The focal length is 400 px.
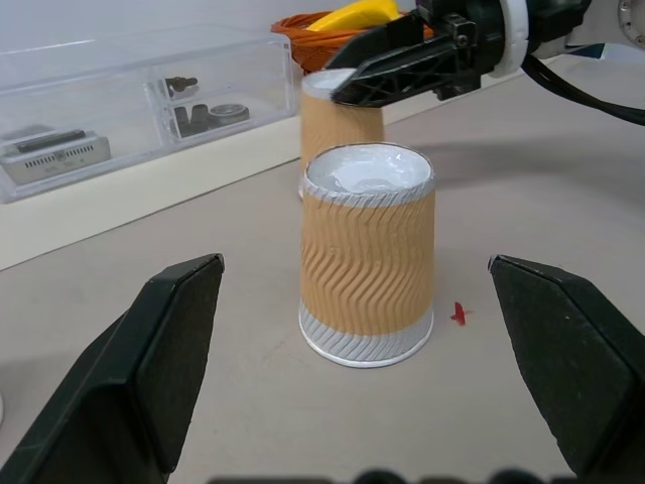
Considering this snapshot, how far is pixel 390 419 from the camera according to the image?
166 mm

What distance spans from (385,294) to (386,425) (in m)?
0.054

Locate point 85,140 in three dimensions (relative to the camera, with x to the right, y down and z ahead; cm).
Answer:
(-21.5, -9.4, 35.8)

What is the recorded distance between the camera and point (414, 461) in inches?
5.96

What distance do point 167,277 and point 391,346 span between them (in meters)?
0.131

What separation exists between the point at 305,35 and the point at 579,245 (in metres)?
0.422

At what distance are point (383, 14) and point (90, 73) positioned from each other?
1.244ft

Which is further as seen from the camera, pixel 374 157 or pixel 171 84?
pixel 171 84

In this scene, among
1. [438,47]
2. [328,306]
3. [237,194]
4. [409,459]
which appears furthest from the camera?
[237,194]

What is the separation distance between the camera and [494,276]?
0.101m

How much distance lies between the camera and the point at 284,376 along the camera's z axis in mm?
187

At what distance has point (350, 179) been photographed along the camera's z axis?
0.533 feet

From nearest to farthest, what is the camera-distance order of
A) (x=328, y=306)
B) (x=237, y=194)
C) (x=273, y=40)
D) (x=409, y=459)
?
(x=409, y=459), (x=328, y=306), (x=237, y=194), (x=273, y=40)

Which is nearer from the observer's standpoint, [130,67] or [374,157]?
[374,157]

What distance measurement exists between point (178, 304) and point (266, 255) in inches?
7.39

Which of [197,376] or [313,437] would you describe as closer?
[197,376]

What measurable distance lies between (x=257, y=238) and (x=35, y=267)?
14.9 centimetres

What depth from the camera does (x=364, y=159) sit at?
0.176 m

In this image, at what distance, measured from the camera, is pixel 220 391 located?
18.2cm

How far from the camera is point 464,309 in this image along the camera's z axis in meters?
0.214

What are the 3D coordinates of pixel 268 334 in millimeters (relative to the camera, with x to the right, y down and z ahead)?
(-28, 48, 209)

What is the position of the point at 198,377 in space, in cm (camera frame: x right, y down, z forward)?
(-2.6, 2.8, 8.2)

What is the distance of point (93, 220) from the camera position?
0.311 meters
